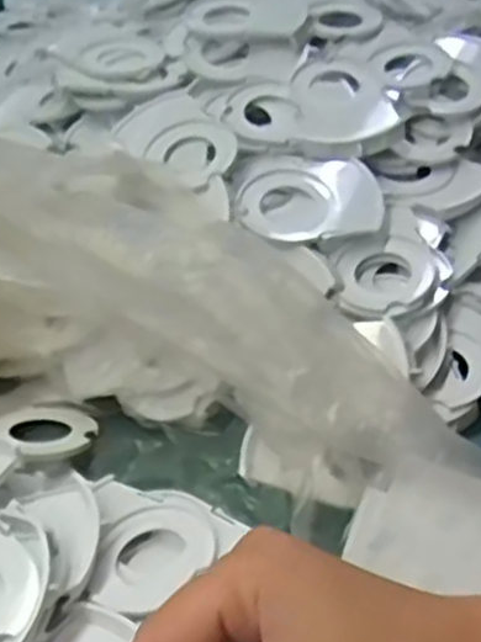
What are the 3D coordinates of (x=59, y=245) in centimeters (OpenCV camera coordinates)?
(-7.9, -3.3, 38.4)

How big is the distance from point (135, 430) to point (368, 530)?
137 millimetres

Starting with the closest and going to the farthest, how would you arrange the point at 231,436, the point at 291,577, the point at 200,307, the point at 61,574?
the point at 291,577 < the point at 61,574 < the point at 200,307 < the point at 231,436

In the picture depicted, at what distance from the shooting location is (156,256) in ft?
1.243

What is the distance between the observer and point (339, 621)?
0.234 m

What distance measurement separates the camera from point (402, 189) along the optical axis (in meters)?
0.473

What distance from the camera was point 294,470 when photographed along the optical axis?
0.382 meters

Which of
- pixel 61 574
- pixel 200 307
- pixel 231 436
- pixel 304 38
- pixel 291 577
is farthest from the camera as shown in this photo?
pixel 304 38

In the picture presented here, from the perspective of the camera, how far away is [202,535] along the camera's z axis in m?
0.353

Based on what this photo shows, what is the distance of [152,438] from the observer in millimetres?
425

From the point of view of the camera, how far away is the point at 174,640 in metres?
0.247

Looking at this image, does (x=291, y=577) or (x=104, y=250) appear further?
(x=104, y=250)

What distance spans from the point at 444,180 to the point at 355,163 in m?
0.056

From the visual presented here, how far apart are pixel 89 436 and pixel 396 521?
16.1cm

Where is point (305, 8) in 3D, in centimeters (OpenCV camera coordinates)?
(4.2, -19.6, 53.7)

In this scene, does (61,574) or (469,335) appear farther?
(469,335)

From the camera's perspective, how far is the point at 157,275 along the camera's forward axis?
0.378 m

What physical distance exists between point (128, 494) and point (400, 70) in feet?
0.989

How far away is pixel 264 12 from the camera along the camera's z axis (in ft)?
1.767

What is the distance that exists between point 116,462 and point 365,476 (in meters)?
0.125

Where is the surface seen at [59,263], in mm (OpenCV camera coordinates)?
(-79, -25, 386)

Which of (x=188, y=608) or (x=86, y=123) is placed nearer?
(x=188, y=608)

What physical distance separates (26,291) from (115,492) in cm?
9.9
